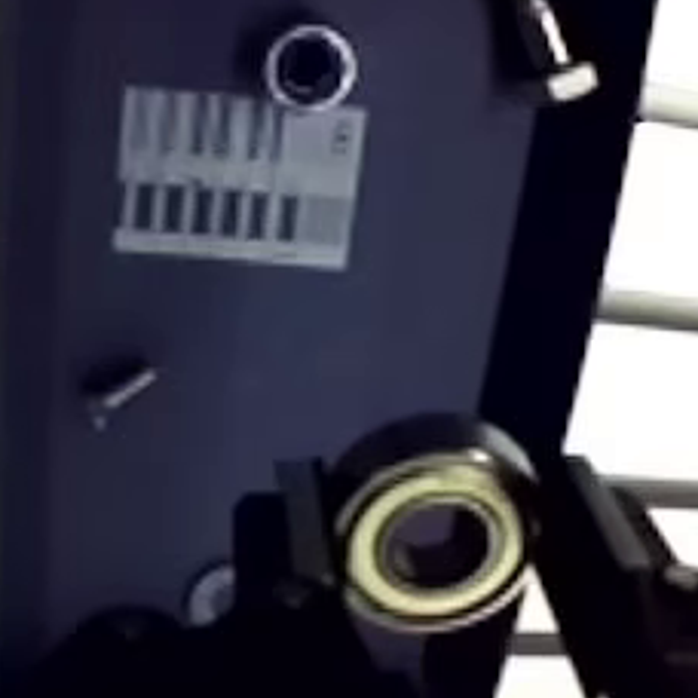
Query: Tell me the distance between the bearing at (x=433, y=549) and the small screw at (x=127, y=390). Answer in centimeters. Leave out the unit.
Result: 9.7
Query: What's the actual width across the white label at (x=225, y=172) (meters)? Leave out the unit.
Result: 0.036
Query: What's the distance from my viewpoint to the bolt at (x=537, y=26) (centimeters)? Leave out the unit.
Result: 22.2
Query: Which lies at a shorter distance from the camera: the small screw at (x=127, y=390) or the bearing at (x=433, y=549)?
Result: bearing
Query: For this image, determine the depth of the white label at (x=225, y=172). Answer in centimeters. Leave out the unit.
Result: 24.4
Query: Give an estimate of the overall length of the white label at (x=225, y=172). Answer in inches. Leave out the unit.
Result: 2.0
